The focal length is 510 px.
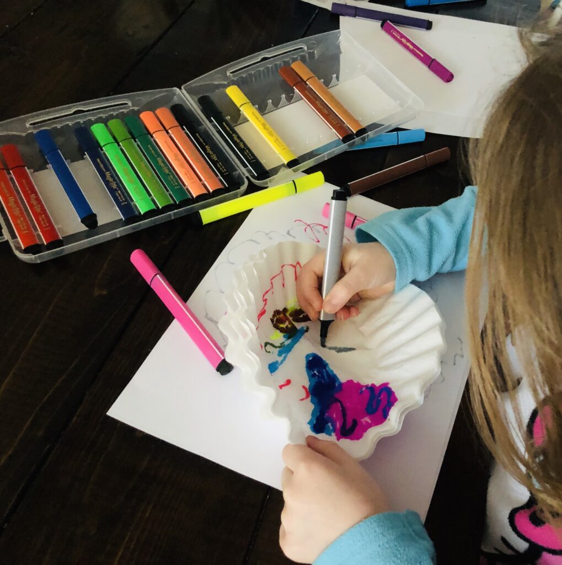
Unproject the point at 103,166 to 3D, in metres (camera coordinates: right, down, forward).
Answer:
(-0.18, -0.12, 0.52)

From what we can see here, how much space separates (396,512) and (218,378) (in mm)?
164

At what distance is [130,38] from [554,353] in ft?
2.15

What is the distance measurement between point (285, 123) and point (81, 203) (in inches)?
9.8

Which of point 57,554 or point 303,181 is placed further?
point 303,181

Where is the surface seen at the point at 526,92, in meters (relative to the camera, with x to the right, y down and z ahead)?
(0.16, -0.12, 0.34)

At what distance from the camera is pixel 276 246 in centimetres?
45

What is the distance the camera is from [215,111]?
59 cm

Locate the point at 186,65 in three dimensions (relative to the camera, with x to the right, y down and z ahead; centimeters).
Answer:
(-12, -28, 67)

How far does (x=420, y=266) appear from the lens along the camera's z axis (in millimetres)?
466

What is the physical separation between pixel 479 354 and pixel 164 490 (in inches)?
9.5

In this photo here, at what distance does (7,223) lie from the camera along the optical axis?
479mm

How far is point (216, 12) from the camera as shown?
29.5 inches

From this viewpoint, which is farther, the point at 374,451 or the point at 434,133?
the point at 434,133

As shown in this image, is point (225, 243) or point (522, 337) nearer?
point (522, 337)

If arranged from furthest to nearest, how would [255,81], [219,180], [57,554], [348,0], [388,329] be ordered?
1. [348,0]
2. [255,81]
3. [219,180]
4. [388,329]
5. [57,554]

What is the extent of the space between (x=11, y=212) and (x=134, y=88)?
0.25 m

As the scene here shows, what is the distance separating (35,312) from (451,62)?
1.95 feet

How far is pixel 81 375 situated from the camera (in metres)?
0.41

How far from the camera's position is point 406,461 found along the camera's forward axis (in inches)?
15.0

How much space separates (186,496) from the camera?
355mm

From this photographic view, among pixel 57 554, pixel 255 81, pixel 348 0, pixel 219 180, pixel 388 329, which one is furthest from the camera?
pixel 348 0

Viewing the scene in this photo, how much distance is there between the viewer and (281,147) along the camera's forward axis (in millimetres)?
556
